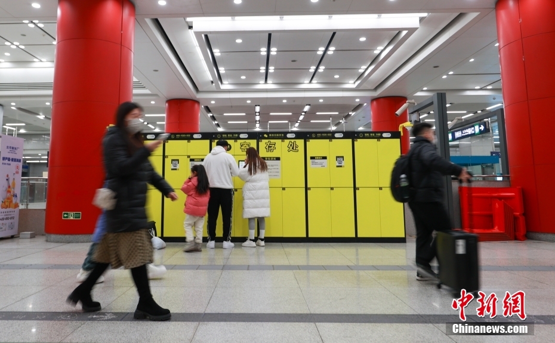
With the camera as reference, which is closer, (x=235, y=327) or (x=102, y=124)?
(x=235, y=327)

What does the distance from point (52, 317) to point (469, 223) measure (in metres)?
3.51

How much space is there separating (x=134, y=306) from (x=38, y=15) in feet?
31.2

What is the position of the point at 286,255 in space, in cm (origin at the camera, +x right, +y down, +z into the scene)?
(13, 128, 479)

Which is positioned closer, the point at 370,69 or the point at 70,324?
the point at 70,324

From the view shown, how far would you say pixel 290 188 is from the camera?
630cm

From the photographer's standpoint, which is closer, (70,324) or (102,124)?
(70,324)

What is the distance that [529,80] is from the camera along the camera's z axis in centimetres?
688

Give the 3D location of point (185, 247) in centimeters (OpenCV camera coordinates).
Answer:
(-146, 122, 500)

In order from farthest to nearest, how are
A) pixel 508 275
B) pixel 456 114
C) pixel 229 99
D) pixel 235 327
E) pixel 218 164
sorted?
pixel 456 114 > pixel 229 99 > pixel 218 164 > pixel 508 275 > pixel 235 327

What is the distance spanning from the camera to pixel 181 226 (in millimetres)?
6121

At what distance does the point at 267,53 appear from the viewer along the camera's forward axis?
1163cm

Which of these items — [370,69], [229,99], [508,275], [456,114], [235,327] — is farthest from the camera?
[456,114]

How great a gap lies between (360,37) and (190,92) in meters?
8.04

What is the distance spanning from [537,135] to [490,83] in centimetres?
1008

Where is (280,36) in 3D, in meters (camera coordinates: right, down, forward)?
(0.09, -4.43, 10.30)

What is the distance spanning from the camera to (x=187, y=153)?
6.34 meters

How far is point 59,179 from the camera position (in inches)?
244

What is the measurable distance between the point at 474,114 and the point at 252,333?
2305 cm

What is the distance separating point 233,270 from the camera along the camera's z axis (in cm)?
376

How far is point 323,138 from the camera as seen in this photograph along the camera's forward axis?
6.40 meters

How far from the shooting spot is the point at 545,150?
6637 mm

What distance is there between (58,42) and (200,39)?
175 inches
